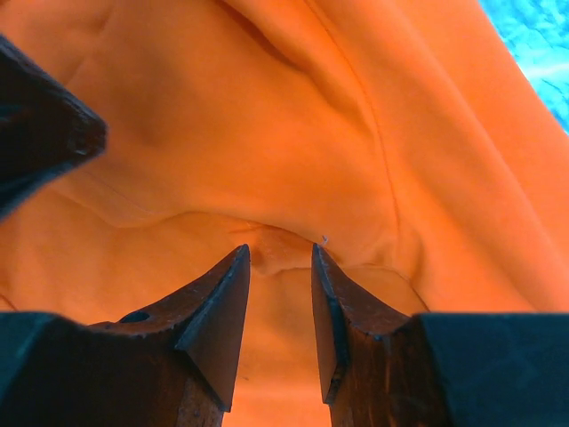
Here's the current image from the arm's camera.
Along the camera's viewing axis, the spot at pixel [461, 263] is 16.5 cm out.
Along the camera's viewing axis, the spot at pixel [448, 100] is 14.6 cm out.
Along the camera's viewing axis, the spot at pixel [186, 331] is 6.8 cm out.
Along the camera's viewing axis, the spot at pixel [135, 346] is 4.6 cm out.
